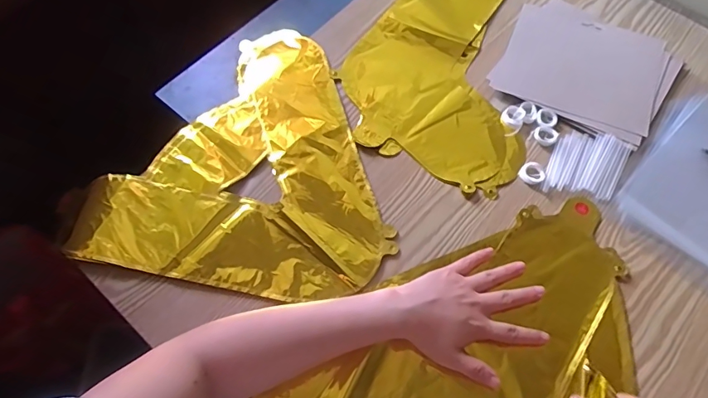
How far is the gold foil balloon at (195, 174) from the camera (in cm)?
56.9
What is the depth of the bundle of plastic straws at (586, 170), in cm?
55.1
